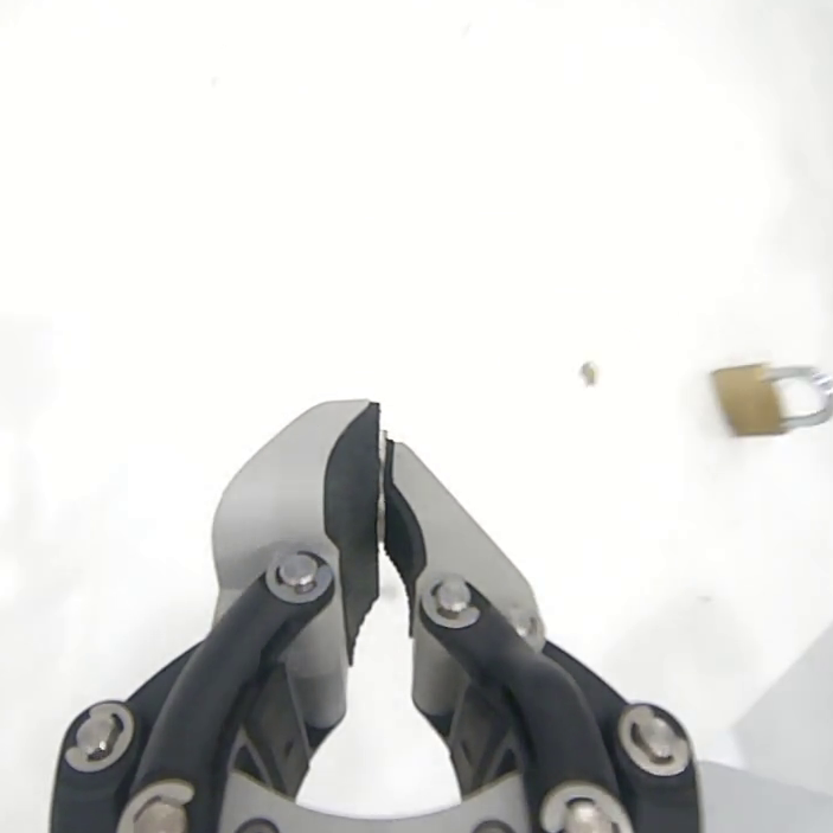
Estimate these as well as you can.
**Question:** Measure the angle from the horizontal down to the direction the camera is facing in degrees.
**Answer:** 64°

